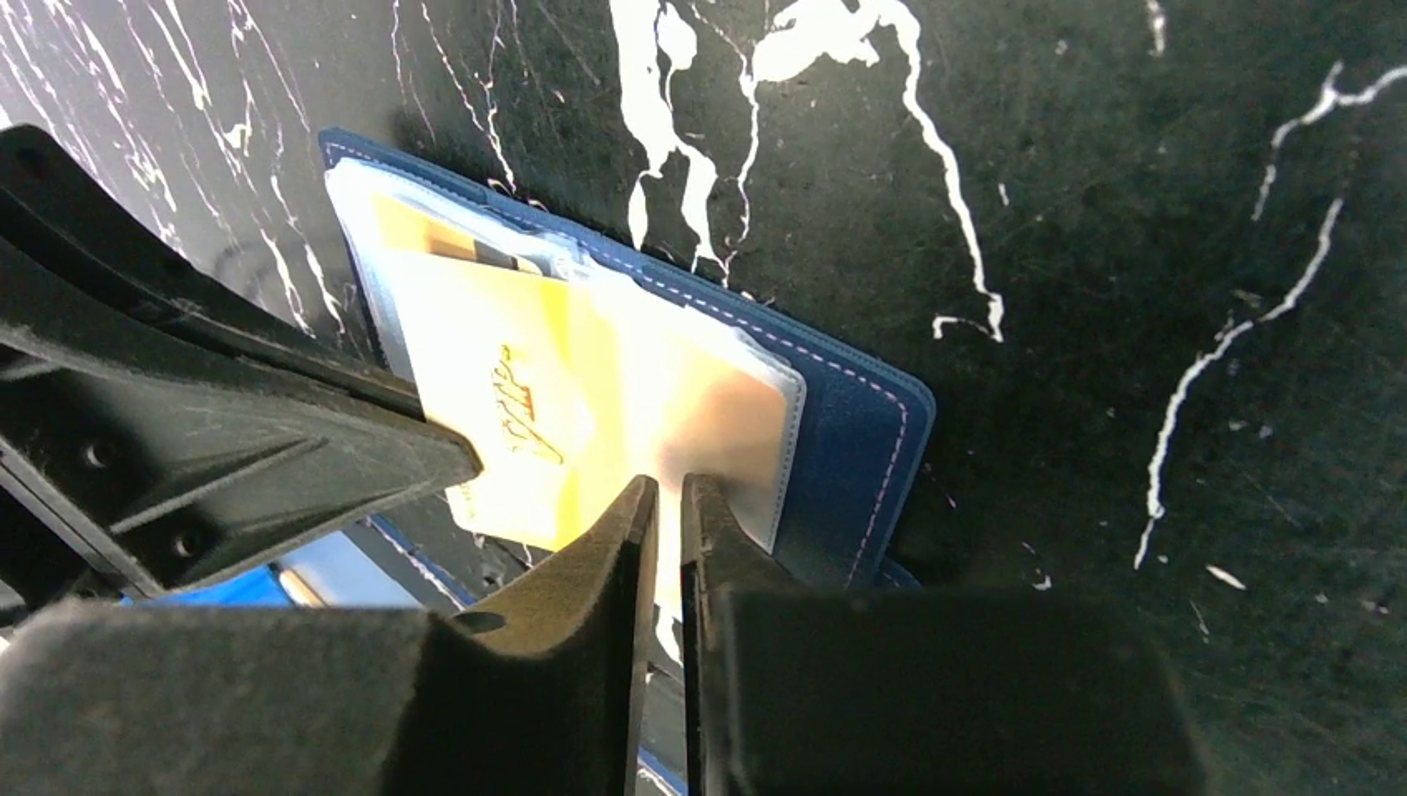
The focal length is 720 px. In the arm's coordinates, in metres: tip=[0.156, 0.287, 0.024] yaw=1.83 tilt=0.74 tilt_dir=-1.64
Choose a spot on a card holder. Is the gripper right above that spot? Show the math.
Card holder: at (866, 418)
Going straight down, the gripper lands at: (705, 459)
Gap right in the image: about 0.036 m
Gap up in the image: about 0.032 m
Image right, in the arm's axes = (cos(yaw), sin(yaw)) = (cos(1.83), sin(1.83)) = (-0.256, 0.967)
Image up, in the arm's axes = (-sin(yaw), cos(yaw)) = (-0.967, -0.256)
Move = gap right * image right + gap up * image up = 0.036 * (-0.256, 0.967) + 0.032 * (-0.967, -0.256) = (-0.040, 0.027) m
Goal = tip + move = (0.156, 0.287) + (-0.040, 0.027) = (0.116, 0.314) m
Distance to move = sqrt((-0.040)^2 + 0.027^2) = 0.048 m
Lined up (within 0.02 m)? 0.048 >= 0.02, so no
